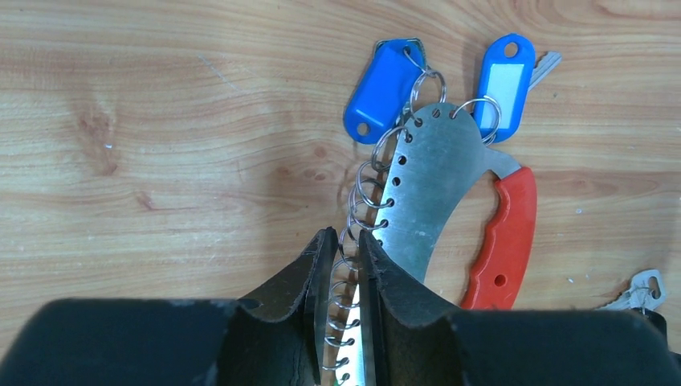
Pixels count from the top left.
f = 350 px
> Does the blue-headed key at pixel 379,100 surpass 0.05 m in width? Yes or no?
No
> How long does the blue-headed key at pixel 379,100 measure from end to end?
That's around 5.0 cm.
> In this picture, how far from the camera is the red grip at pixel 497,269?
17.6 cm.
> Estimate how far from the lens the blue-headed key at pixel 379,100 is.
Close to 15.4 cm.
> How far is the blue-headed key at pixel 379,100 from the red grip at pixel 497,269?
It comes to 10.4 cm.
